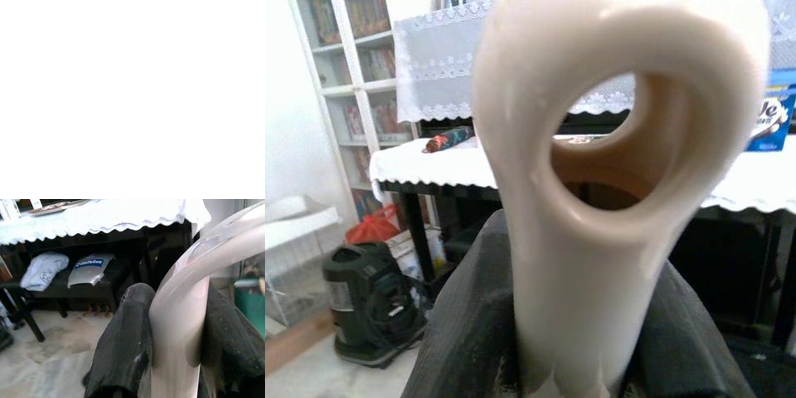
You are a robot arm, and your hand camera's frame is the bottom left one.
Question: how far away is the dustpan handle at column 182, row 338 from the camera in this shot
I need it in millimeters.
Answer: approx. 68 millimeters

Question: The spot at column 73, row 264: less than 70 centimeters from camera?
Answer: no

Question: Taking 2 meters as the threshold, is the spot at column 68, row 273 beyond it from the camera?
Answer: no

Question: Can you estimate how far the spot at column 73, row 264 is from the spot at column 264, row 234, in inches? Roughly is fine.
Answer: approx. 42 inches

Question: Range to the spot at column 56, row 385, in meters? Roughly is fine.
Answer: approx. 1.00 meters

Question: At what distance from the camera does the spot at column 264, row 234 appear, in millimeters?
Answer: approx. 56 millimeters

